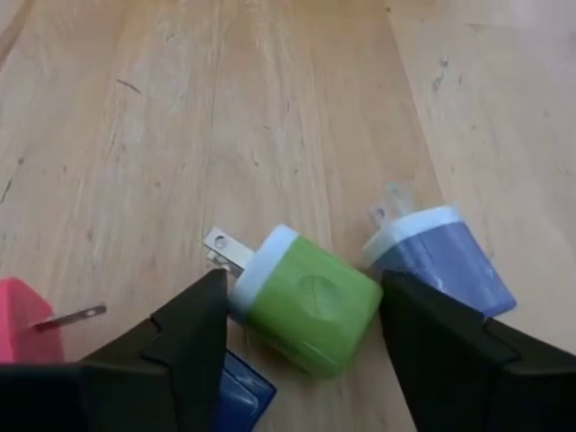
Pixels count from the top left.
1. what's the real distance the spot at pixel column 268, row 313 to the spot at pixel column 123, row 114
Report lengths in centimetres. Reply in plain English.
Measured point to point, the spot at pixel column 268, row 313 and the spot at pixel column 123, row 114 are 10.9 cm apart.
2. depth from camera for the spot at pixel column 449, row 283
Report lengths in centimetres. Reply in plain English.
The distance from the camera to the spot at pixel column 449, row 283 is 10.5 cm.
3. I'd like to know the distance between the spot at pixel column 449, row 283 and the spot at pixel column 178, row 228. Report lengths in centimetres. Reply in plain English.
Measured point to point, the spot at pixel column 449, row 283 and the spot at pixel column 178, row 228 are 8.6 cm apart.
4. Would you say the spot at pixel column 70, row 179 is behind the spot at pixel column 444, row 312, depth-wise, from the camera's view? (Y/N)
Y.
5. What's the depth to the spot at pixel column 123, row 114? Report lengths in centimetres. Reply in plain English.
The scene depth at the spot at pixel column 123, row 114 is 15.5 cm.
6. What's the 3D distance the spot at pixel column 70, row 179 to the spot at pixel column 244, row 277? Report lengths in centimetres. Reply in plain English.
The distance of the spot at pixel column 70, row 179 from the spot at pixel column 244, row 277 is about 8.4 cm.
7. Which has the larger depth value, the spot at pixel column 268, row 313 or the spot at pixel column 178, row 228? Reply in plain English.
Between the spot at pixel column 268, row 313 and the spot at pixel column 178, row 228, the one lying at greater depth is the spot at pixel column 178, row 228.
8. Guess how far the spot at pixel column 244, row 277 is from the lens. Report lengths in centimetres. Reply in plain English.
The spot at pixel column 244, row 277 appears at a camera distance of 9.7 cm.
